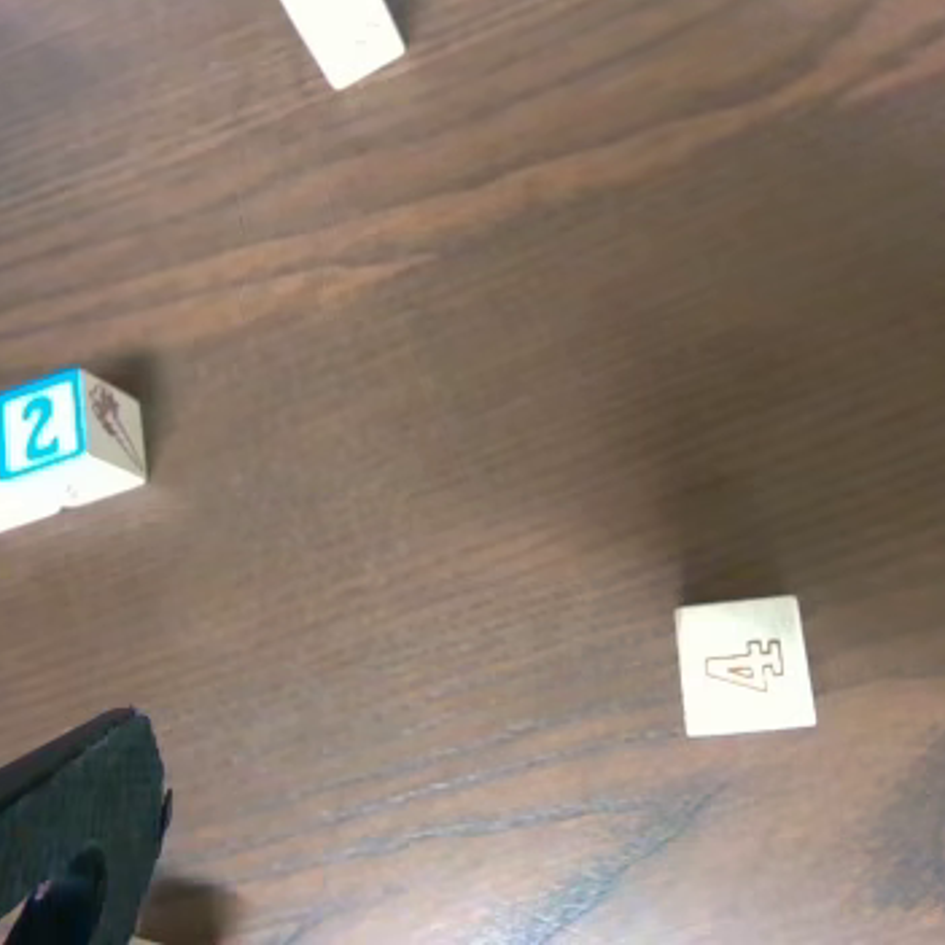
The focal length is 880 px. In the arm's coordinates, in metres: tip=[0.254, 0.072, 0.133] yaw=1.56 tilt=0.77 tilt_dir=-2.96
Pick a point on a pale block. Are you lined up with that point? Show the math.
Pale block: pixel (332, 25)
Spot straight below the gripper: (673, 765)
Error right in the image ≈ -0.106 m
Error up in the image ≈ 0.235 m
Image right, in the arm's axes = (cos(yaw), sin(yaw)) = (cos(1.56), sin(1.56)) = (0.011, 1.000)
Image up, in the arm's axes = (-sin(yaw), cos(yaw)) = (-1.000, 0.011)
Move = error right × image right + error up × image up = -0.106 × (0.011, 1.000) + 0.235 × (-1.000, 0.011) = (-0.236, -0.103) m
Target = tip + move = (0.254, 0.072) + (-0.236, -0.103) = (0.018, -0.031) m
Distance to move = √((-0.236)² + (-0.103)²) = 0.257 m
Lined up (within 0.02 m)? 0.257 ≥ 0.02, so no
